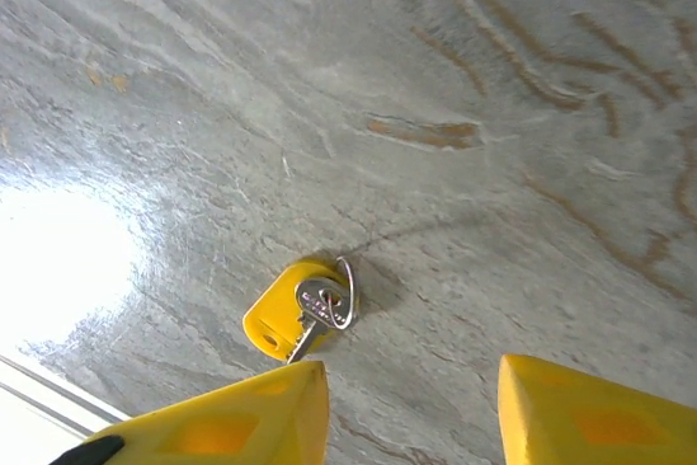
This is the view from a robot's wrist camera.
Operator: Given the gripper's current pointing direction, how far ahead of the fingertips is the keys? Use cm.
Robot: 4.2 centimetres along the approach axis.
Operator: Does the end effector have to travel left to line up with the keys?
Robot: Yes
